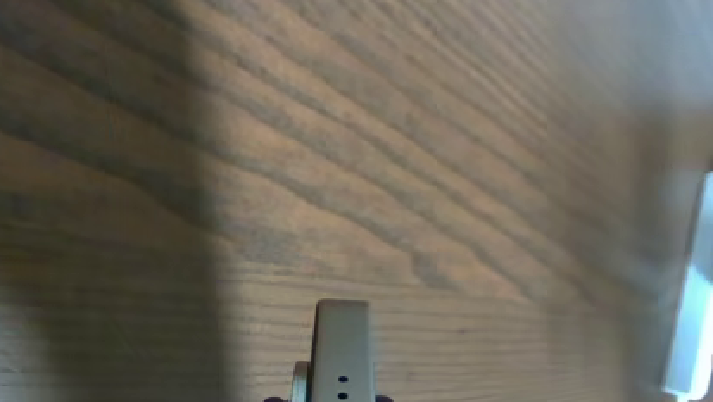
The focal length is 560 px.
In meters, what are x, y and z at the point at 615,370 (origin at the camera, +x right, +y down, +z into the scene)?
(0.187, 0.123, 0.406)

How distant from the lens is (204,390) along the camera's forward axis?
0.489ft

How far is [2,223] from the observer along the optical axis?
0.359ft

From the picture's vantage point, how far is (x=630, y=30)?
349mm

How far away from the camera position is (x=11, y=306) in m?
0.112

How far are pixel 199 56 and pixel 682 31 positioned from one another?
0.410 meters

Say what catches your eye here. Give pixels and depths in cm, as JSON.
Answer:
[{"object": "socket", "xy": [708, 282], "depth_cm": 49.8}]

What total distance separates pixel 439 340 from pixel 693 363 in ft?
1.256

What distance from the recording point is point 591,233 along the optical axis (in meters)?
0.342

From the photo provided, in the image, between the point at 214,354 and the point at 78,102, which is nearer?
the point at 78,102

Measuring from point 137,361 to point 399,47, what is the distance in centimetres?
12.9

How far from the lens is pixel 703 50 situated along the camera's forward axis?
47.2cm

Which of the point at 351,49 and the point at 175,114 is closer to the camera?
the point at 175,114

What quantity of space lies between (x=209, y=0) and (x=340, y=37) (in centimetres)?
4.6

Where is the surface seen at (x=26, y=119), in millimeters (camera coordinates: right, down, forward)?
(-67, -16, 111)

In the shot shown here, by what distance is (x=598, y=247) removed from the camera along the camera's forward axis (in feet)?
1.153

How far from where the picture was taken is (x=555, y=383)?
12.94 inches

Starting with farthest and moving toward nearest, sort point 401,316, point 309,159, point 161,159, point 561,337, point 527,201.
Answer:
point 561,337
point 527,201
point 401,316
point 309,159
point 161,159
